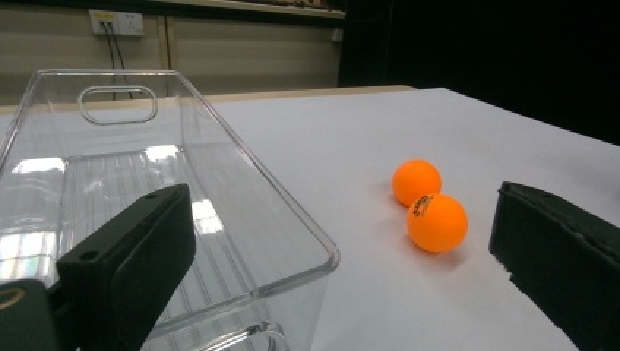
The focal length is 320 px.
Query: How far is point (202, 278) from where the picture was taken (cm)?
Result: 18.0 cm
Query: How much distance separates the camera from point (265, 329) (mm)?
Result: 101 mm
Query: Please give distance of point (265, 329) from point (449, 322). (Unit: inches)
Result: 4.7 in
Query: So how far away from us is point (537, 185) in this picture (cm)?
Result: 33.5 cm
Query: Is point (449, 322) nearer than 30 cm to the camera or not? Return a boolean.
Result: true
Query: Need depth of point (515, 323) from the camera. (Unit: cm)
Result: 17.7 cm
